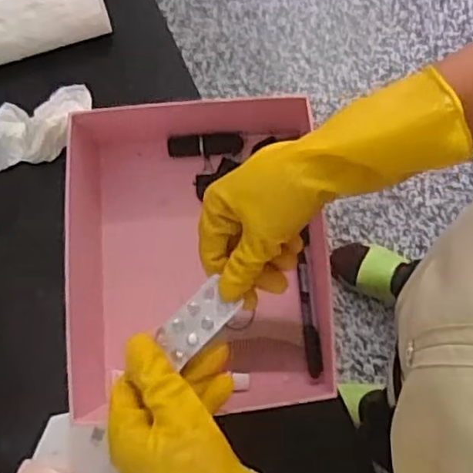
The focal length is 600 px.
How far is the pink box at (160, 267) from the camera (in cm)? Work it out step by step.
Endpoints: (220, 98), (222, 413)
Physical span ≈ 28.2 cm
Span in the image = √((222 − 220)² + (413 − 98)²) = 315 px
Distance from the camera = focal length × physical span / span in the image = 600 × 28.2 / 315 = 53.7 cm
